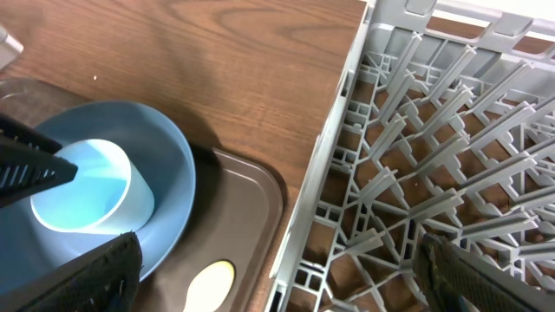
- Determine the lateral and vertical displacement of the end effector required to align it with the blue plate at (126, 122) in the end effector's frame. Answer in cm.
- You'd move 16.5 cm to the left and 2.5 cm down.
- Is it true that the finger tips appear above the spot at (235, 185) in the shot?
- No.
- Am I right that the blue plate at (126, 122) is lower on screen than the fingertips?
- No.
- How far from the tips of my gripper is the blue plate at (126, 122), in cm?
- Around 27.8 cm, I'd say.
